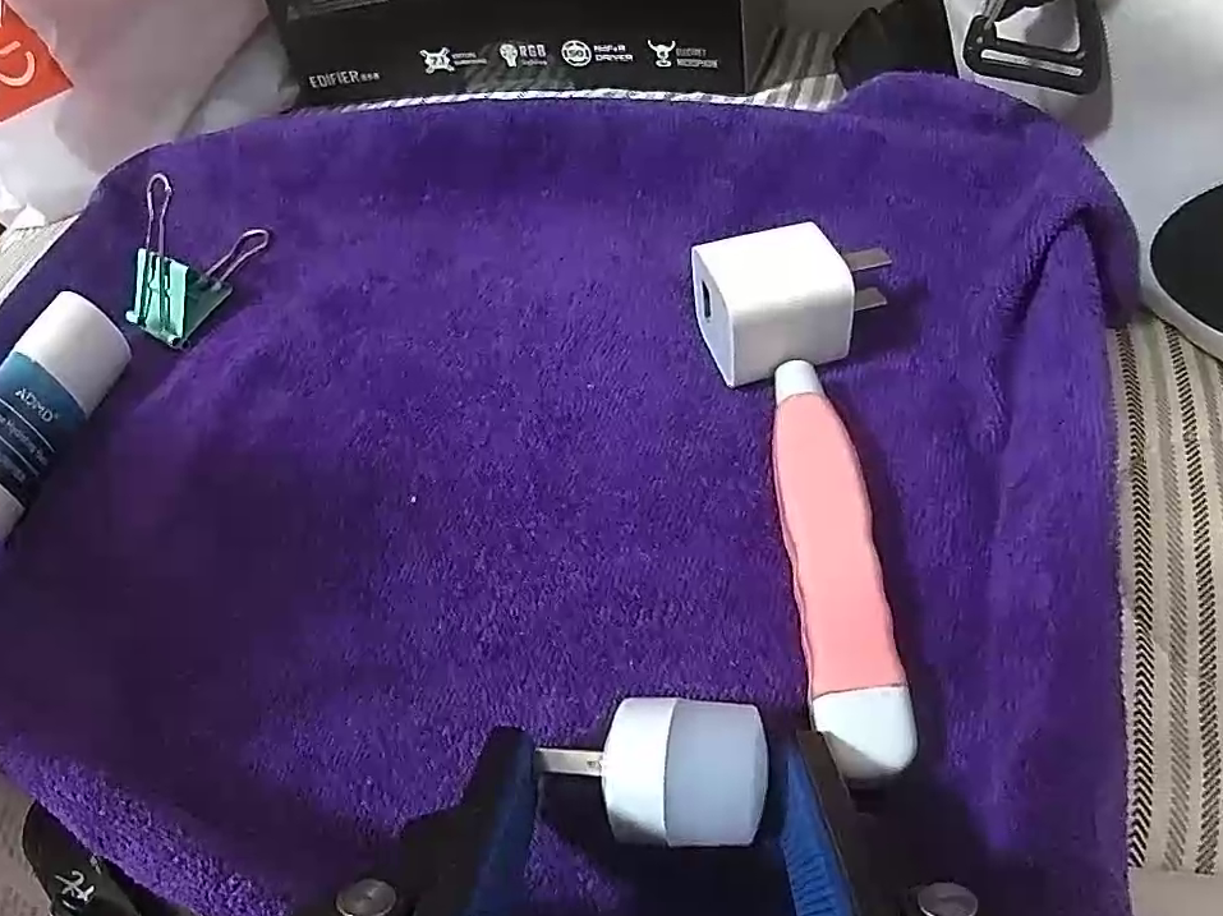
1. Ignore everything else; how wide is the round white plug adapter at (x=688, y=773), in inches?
Looks like 1.0 in.
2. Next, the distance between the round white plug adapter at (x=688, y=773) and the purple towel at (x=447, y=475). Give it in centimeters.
Somewhere around 9.3 cm.
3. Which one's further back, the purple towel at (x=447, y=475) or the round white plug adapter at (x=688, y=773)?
I'd go with the purple towel.
